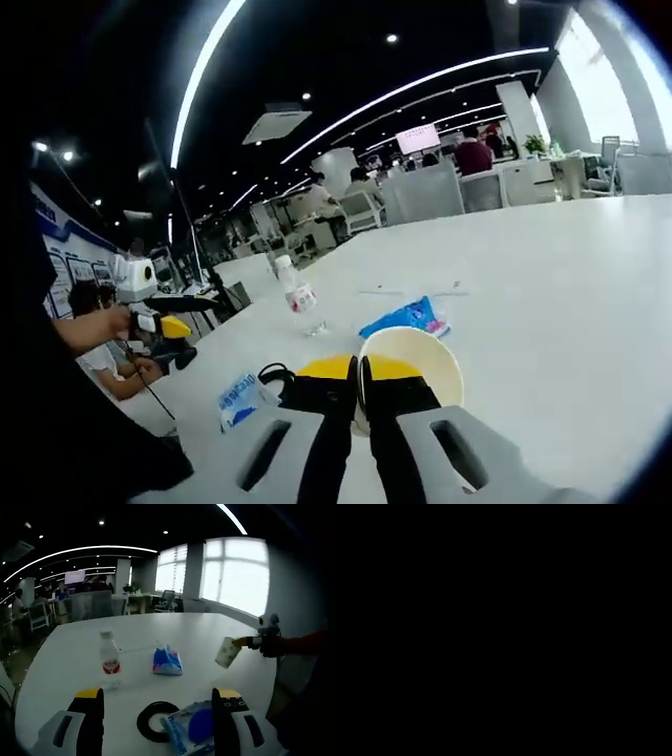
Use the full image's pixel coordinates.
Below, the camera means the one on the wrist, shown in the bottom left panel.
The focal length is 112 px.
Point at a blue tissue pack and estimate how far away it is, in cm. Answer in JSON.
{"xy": [167, 661], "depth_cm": 39.3}
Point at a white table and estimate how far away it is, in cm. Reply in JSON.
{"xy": [210, 627], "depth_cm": 80.6}
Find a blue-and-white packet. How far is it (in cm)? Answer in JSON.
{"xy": [190, 730], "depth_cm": 17.5}
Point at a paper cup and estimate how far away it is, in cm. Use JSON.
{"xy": [227, 652], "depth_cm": 30.8}
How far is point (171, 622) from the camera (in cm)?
82.4
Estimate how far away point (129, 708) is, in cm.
23.8
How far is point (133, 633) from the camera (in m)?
0.612
